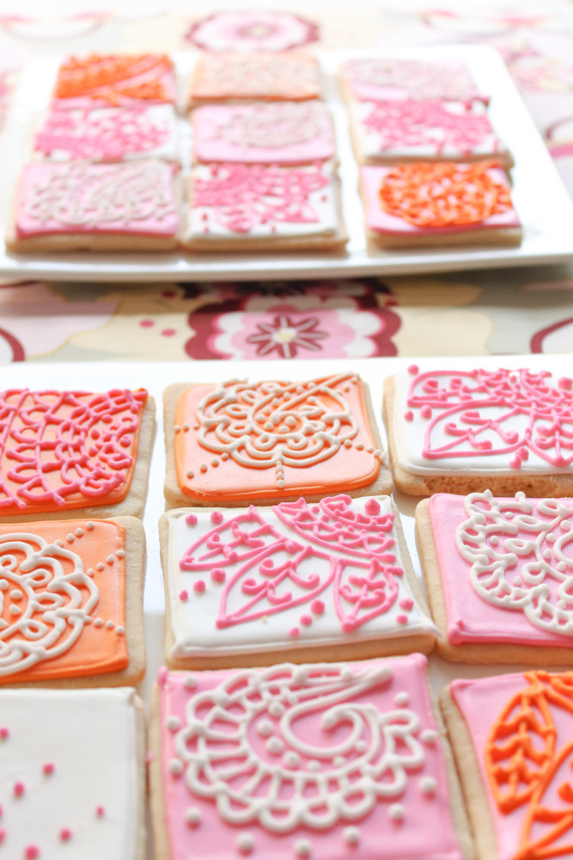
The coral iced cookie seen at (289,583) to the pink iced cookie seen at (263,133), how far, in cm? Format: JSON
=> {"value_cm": 25.8}
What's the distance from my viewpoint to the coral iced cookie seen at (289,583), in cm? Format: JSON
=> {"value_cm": 37.6}
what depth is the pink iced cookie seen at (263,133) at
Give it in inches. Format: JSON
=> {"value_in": 22.2}
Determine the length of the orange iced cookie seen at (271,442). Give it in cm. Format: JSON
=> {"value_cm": 6.8}
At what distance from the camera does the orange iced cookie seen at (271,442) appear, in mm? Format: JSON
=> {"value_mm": 412}
